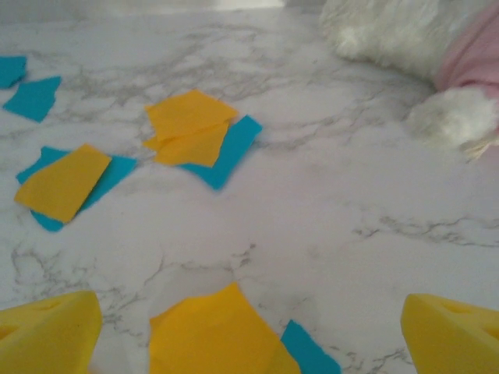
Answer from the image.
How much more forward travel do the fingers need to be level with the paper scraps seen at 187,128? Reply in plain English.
The paper scraps seen at 187,128 lies ahead of the gripper tips, along the gripper axis, by 17.8 cm.
